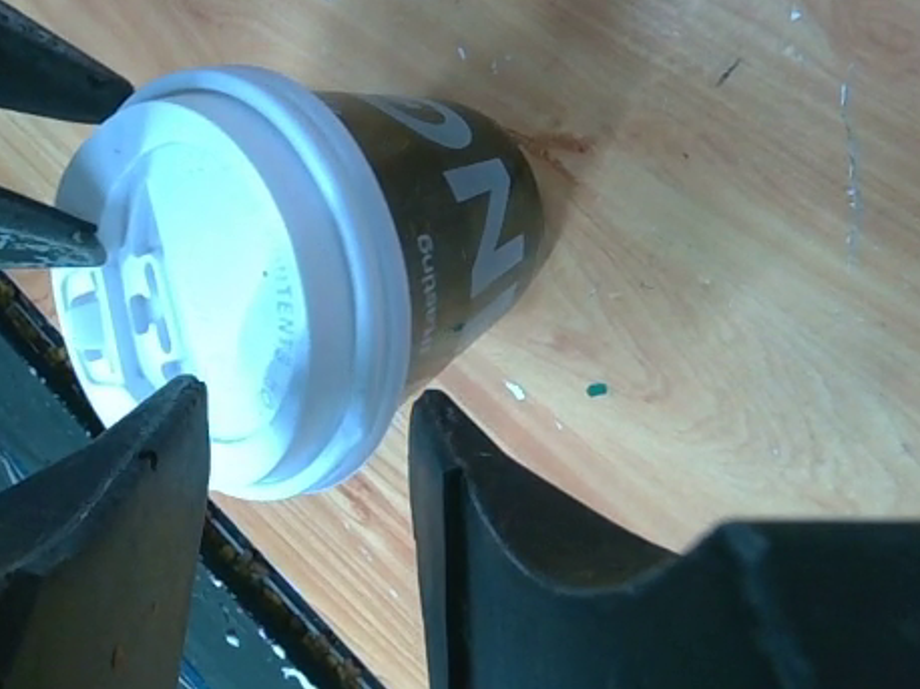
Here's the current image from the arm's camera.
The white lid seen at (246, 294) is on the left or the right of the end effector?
left
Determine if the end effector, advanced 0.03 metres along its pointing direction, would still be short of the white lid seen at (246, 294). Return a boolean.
false
